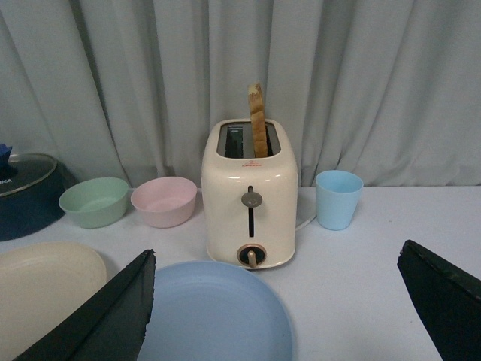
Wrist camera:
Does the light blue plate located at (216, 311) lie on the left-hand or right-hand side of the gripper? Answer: Measured against the claw, the light blue plate located at (216, 311) lies left.
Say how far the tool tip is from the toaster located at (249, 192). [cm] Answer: From the fingertips, the distance to the toaster located at (249, 192) comes to 25.9cm.
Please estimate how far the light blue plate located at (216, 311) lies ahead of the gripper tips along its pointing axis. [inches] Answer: In the gripper's forward direction, the gap from the tips to the light blue plate located at (216, 311) measures 6.7in.
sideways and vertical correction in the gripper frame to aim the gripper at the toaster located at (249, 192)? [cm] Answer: To center the toaster located at (249, 192) on the tool axis, the gripper moves 0.2cm to the right and 11.9cm down.
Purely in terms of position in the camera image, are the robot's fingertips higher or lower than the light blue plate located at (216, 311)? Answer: In the camera image, the robot's fingertips appear higher than the light blue plate located at (216, 311).
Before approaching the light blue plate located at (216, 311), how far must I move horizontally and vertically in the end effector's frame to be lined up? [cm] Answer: To line the gripper up with the light blue plate located at (216, 311) in its own frame, it should move 4.0cm to the left and 25.9cm down.
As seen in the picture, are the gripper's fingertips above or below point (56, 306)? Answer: In the picture, the gripper's fingertips are above point (56, 306).
